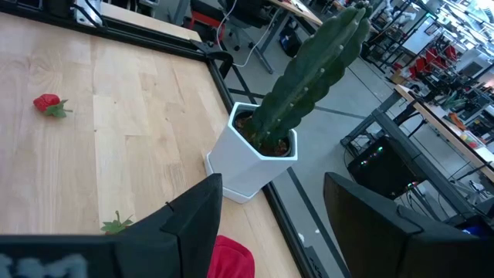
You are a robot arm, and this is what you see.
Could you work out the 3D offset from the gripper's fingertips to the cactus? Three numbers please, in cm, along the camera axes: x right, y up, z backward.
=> (9.3, 13.3, -20.5)
